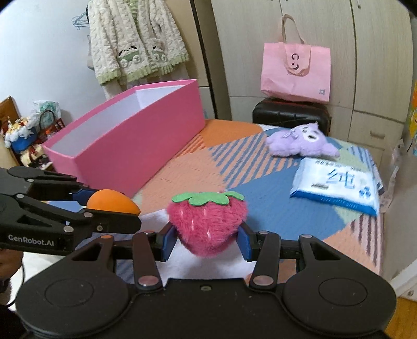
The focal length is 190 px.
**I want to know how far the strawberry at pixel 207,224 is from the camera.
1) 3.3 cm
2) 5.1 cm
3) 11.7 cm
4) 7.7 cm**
3

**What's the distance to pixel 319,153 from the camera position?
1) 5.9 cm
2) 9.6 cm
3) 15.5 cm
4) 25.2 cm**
4

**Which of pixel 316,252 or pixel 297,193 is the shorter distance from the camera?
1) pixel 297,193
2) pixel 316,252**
2

